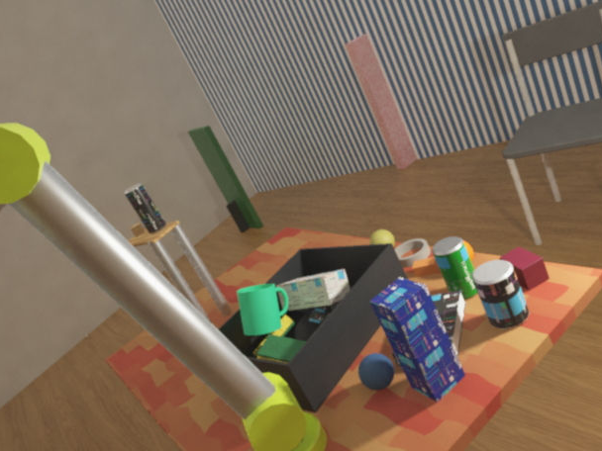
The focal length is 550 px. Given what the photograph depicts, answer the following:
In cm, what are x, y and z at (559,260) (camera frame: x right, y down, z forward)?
(106.7, 14.5, 225.0)

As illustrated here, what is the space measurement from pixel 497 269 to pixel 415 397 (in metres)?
0.272

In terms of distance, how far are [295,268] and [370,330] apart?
0.331m

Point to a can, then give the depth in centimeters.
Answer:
[145,209], 145.5 centimeters

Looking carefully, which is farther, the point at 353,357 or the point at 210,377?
the point at 353,357

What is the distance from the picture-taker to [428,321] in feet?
2.933

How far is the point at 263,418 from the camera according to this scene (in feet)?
2.887

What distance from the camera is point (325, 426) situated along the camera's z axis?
3.268ft

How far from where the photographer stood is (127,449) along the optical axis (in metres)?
2.464

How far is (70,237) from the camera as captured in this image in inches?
29.42

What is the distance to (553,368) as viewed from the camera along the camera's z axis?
5.801 ft

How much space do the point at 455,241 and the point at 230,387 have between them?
54.4cm

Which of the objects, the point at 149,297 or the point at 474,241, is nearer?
the point at 149,297

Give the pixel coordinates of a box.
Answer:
(315, 290)

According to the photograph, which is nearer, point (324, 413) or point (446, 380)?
point (446, 380)

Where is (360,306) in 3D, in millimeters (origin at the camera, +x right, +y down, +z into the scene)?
(126, 170, 1155)

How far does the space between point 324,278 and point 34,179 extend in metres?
0.681

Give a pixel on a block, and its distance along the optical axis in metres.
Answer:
(527, 267), 1.057 metres

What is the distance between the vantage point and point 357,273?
1.368 metres

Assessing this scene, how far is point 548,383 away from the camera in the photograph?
1.727 metres
